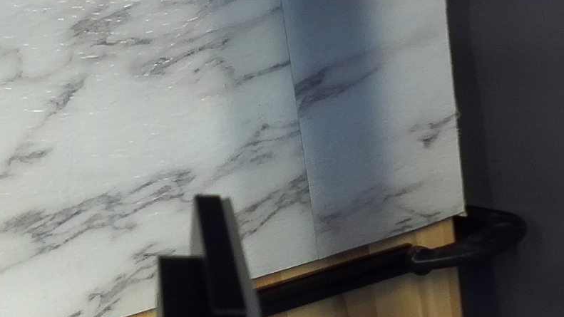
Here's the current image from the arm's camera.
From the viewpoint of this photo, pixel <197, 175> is 61 centimetres away.
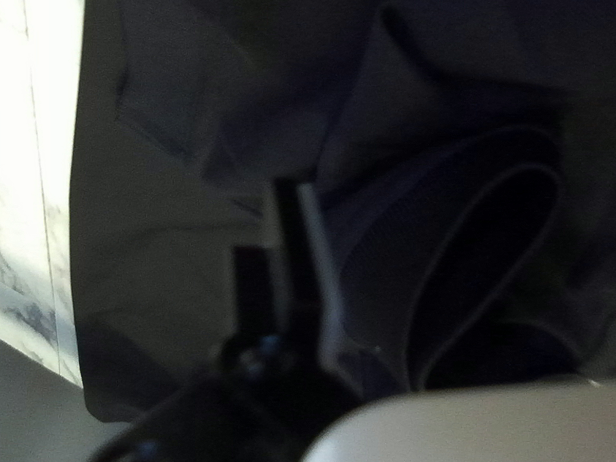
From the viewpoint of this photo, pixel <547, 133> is 20 centimetres away.
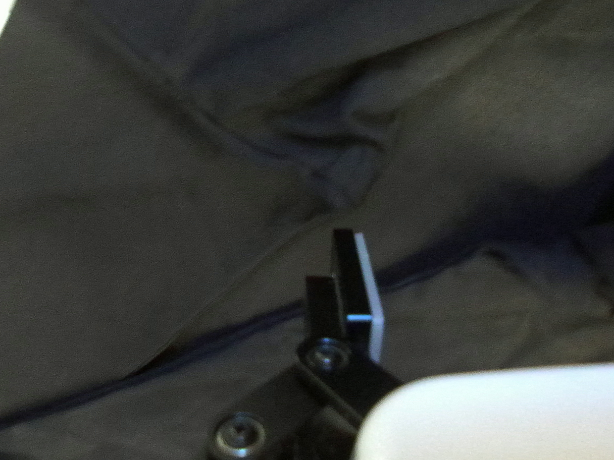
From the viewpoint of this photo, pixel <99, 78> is 18 centimetres away.
